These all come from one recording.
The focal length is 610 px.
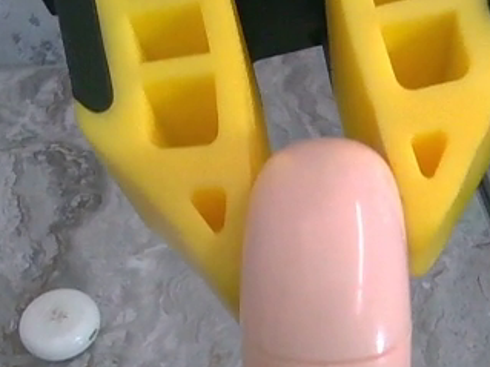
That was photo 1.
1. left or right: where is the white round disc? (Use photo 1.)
left
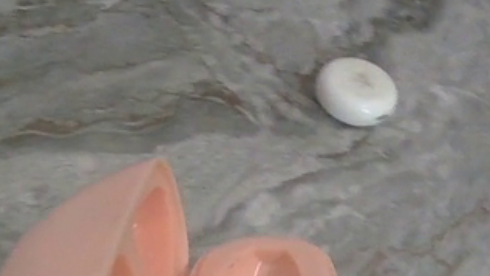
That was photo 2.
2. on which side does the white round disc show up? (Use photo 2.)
right
